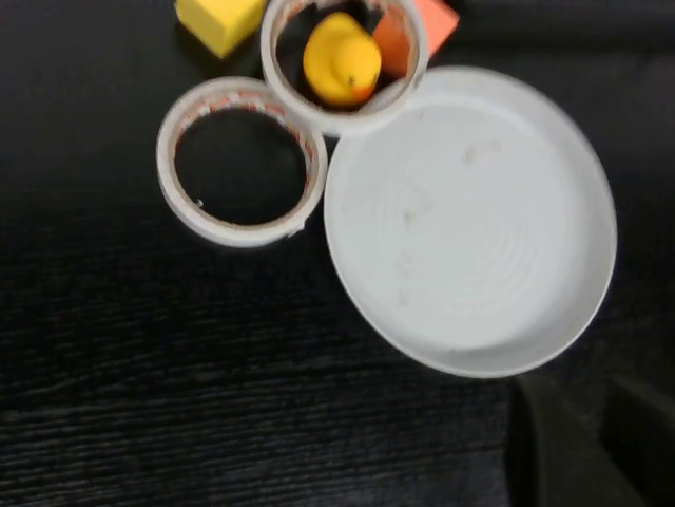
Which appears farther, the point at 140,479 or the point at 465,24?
the point at 465,24

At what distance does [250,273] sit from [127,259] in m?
0.067

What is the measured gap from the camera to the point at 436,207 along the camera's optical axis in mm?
393

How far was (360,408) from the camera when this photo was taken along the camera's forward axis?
1.183 ft

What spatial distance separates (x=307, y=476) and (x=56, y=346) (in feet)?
0.486

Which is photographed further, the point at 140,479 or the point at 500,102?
the point at 500,102

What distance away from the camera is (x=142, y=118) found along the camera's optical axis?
36.5 centimetres

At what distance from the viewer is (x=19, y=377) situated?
322 millimetres

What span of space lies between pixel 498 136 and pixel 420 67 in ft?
0.277

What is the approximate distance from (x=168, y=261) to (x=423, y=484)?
0.190 metres

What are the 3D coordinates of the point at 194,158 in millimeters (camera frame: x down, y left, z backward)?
(-59, 80, -367)

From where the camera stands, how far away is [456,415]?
0.374 m

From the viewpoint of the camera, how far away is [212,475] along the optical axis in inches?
3.02

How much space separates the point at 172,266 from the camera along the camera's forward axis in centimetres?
35.2

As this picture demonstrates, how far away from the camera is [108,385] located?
1.088ft

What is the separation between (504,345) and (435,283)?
56 millimetres

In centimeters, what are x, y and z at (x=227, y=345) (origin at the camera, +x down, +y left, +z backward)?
(4.6, 5.8, -35.0)

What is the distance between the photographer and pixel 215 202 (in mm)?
365

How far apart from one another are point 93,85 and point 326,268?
168mm

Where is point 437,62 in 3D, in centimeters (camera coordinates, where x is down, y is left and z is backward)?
(-12.9, -6.7, -41.4)

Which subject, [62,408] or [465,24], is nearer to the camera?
[62,408]
